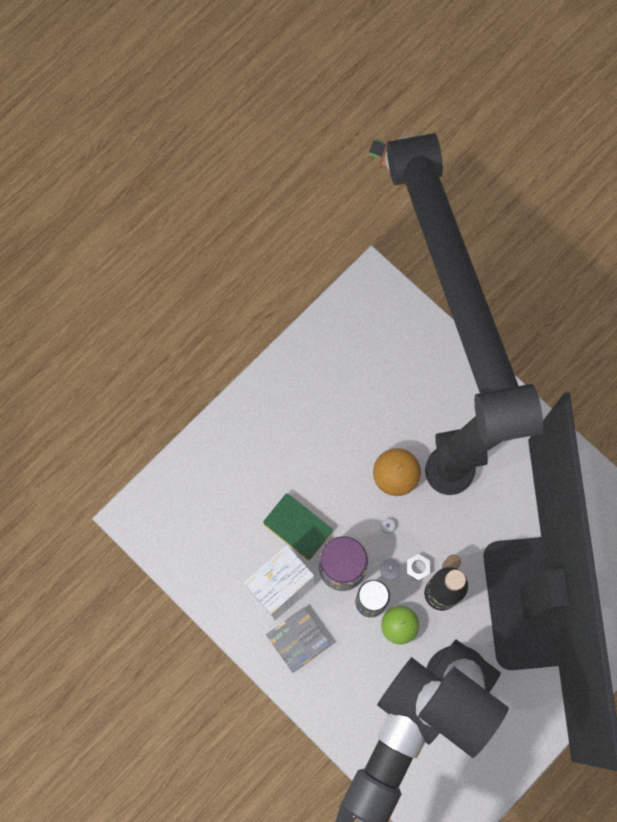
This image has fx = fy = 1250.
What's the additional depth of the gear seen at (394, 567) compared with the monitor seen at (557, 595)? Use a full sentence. The distance from the camera to the gear seen at (394, 567) exceeds that to the monitor seen at (557, 595) by 0.28m.
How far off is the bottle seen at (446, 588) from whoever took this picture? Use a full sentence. The camera sees the bottle seen at (446, 588) at a depth of 1.95m.
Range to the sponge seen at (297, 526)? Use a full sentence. Relative to the camera, the sponge seen at (297, 526) sits at a depth of 2.14m.
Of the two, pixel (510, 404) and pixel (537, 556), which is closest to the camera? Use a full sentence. Comparing how far pixel (510, 404) and pixel (537, 556) are from the camera, the nearer is pixel (510, 404).
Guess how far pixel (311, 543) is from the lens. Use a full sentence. Measured from the camera, pixel (311, 543) is 2.14m away.
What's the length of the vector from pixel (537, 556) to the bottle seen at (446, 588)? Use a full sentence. The straight-line distance between pixel (537, 556) and the bottle seen at (446, 588) is 0.27m.
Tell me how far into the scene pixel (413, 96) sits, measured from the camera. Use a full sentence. From the lens, pixel (413, 96) is about 3.03m away.
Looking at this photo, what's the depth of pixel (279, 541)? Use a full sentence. The depth of pixel (279, 541) is 2.17m.
